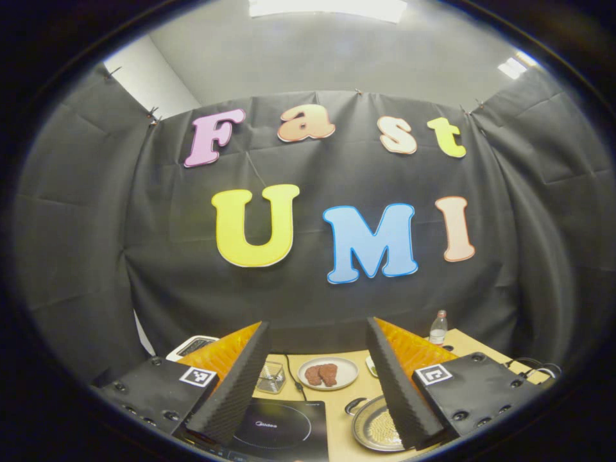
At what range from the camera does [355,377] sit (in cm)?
52.8

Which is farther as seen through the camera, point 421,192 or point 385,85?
point 385,85

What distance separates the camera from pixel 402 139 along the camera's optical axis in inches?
33.87

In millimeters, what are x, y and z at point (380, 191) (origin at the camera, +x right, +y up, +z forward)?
(310, 194, 831)

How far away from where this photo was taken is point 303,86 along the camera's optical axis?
6.646 feet

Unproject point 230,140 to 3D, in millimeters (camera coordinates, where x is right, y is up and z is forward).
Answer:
(-383, 507, 869)

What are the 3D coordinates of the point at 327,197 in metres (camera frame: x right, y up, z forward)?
(0.080, 0.154, 0.827)

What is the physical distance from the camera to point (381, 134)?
86.1 cm

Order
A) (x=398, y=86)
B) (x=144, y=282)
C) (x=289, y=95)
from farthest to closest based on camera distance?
1. (x=398, y=86)
2. (x=289, y=95)
3. (x=144, y=282)

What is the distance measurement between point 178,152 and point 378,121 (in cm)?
105.9

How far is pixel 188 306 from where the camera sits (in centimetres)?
75.9

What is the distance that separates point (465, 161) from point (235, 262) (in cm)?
131.4

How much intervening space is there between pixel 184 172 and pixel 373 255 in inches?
38.63

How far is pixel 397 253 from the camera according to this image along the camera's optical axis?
79.5cm

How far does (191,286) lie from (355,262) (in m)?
0.719

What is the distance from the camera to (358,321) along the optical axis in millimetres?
756

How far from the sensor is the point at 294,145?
856 mm

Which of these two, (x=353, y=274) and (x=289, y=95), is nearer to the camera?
(x=353, y=274)

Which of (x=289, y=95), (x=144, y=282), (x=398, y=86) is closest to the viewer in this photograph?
(x=144, y=282)

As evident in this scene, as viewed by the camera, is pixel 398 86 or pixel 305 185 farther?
pixel 398 86

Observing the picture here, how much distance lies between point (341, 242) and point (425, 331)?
0.638 m

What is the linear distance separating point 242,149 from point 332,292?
2.717 feet

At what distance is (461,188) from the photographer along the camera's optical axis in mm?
822
